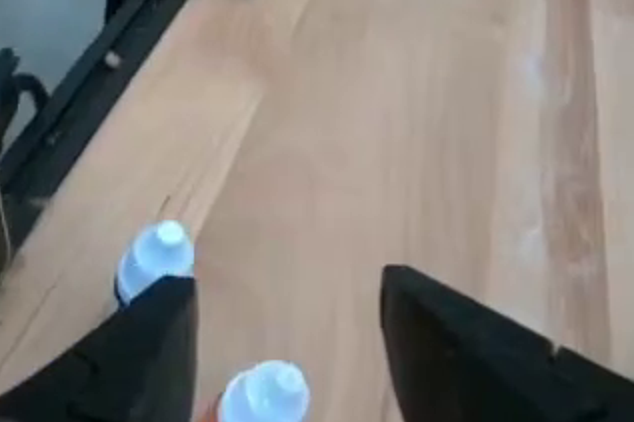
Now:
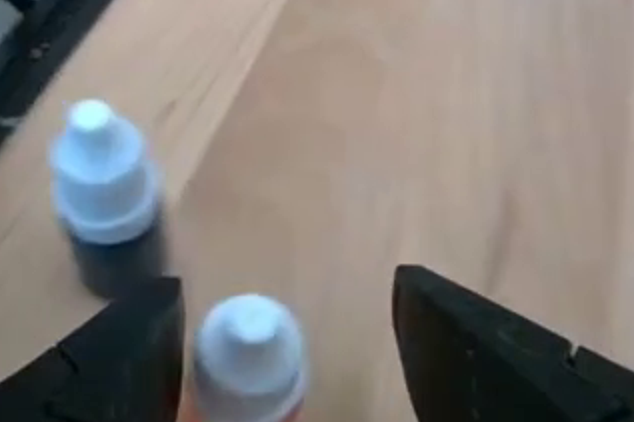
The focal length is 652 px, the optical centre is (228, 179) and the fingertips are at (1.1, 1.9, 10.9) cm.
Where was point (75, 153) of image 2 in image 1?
[148, 251]
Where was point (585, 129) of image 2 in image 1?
[461, 237]
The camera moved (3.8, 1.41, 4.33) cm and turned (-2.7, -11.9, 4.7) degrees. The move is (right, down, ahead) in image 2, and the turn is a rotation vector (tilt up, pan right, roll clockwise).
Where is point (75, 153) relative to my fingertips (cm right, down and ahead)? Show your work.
Same point in image 1: (148, 251)
Lens distortion: small
With the camera's turn undone = (148, 251) rotated by (2.7, 11.9, -4.7) degrees = (289, 221)
Parallax in x = 289 - 75 = 214 px
Pixels from centre = 289 - 228 = 61 px
Depth = (focal length · move right - pixels from centre · move ahead) / parallax = (652 · 3.8 - 61 · 4.33) / 214 = (2477.6 - 264.13) / 214 = 2213.47 / 214 = 10.3 cm
Right of the camera = (x - centre x) · depth / focal length = (75 - 228) · 10.3 / 652 = -2.4 cm
Down from the camera = (y - centre y) · depth / focal length = (153 - 179) · 10.3 / 652 = -0.4 cm
Offset = (right, down, depth) - fingertips = (-2.4, -0.4, 10.3) - (1.1, 1.9, 10.9) = (-3.5, -2.3, -0.6) cm
Is that point where the fingertips would close? no
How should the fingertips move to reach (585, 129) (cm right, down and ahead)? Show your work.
Same point in image 1: (461, 237)
Lens distortion: small
With the camera's turn undone = (461, 237) rotated by (2.7, 11.9, -4.7) degrees = (631, 183)
Parallax in y = 183 - 129 = 54 px
Pixels from centre = 183 - 179 = 4 px
Depth = (focal length · move down - pixels from centre · move ahead) / parallax = (652 · 1.41 - 4 · 4.33) / 54 = (919.32 - 17.32) / 54 = 902 / 54 = 16.7 cm
Right of the camera = (x - centre x) · depth / focal length = (585 - 228) · 16.7 / 652 = 9.1 cm
Down from the camera = (y - centre y) · depth / focal length = (129 - 179) · 16.7 / 652 = -1.3 cm
Offset = (right, down, depth) - fingertips = (9.1, -1.3, 16.7) - (1.1, 1.9, 10.9) = (8.0, -3.2, 5.8) cm
Is that point where the fingertips would close? no
